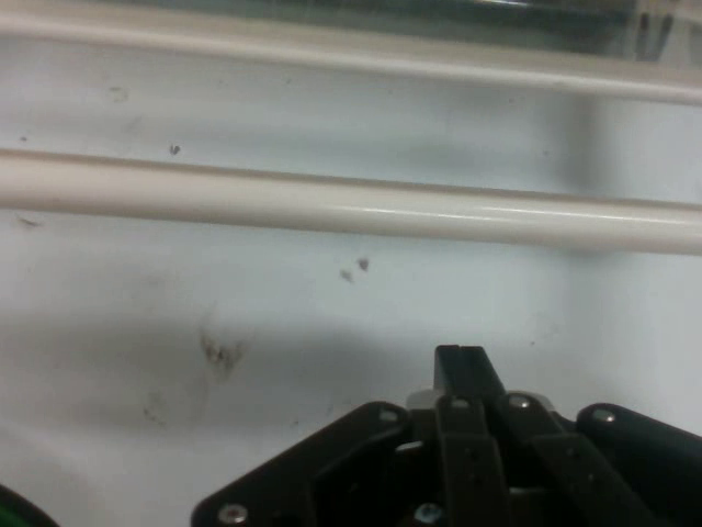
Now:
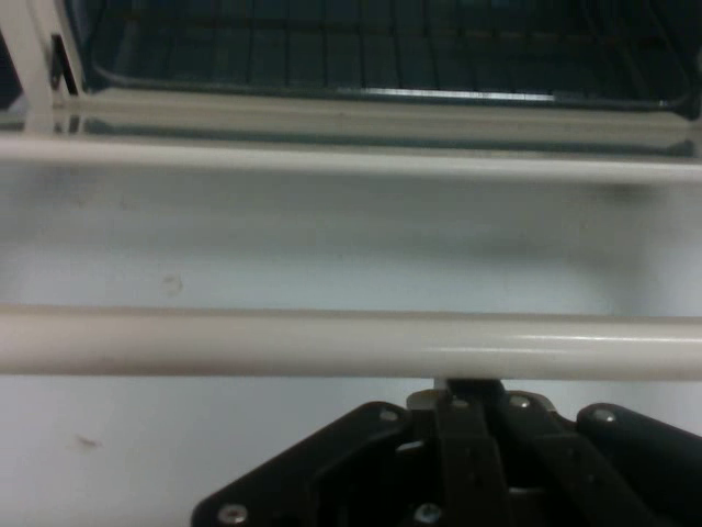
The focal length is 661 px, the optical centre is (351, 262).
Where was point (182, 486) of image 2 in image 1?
[118, 268]
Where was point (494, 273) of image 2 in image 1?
[435, 110]
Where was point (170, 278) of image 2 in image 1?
[112, 87]
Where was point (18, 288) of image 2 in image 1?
out of view
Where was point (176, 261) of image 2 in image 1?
[119, 73]
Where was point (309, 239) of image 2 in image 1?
[256, 65]
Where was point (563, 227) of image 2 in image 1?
hidden
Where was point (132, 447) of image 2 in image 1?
[69, 232]
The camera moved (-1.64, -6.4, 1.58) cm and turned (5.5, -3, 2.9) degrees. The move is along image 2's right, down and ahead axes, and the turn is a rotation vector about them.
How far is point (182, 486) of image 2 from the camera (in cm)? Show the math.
Same point in image 1: (118, 268)
Lens distortion: small
Corrected for the turn = (118, 268) rotated by (-5.5, 3, -2.9) degrees = (157, 342)
Parallax in y = 342 - 486 = -144 px
Pixels from centre = 342 - 262 = 80 px
Depth = (focal length * move down - pixels from centre * move ahead) / parallax = (661 * (-6.4) - 80 * 1.58) / (-144) = (-4230.4 - 126.4) / (-144) = -4356.8 / (-144) = 30.3 cm
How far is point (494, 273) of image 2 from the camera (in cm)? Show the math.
Same point in image 1: (435, 110)
Lens distortion: small
Corrected for the turn = (435, 110) rotated by (-5.5, 3, -2.9) degrees = (462, 170)
Parallax in y = 170 - 273 = -103 px
Pixels from centre = 170 - 262 = -92 px
Depth = (focal length * move down - pixels from centre * move ahead) / parallax = (661 * (-6.4) - (-92) * 1.58) / (-103) = (-4230.4 - (-145.36)) / (-103) = -4085.04 / (-103) = 39.7 cm
